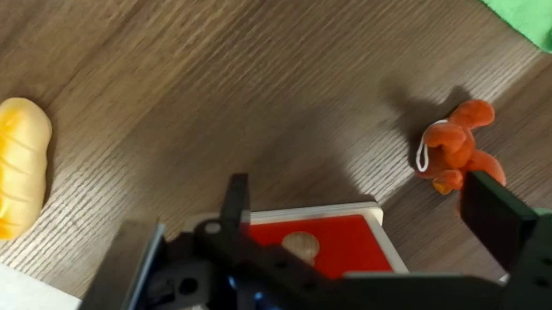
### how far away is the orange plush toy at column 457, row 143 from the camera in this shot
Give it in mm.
Around 231 mm.

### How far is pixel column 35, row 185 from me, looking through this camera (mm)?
Around 252 mm.

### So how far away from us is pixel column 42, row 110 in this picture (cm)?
Around 24.4 cm.

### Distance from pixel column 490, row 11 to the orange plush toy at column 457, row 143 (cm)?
Around 8.5 cm.

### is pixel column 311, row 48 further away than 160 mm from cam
Yes.

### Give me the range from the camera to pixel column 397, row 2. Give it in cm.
Around 22.9 cm.

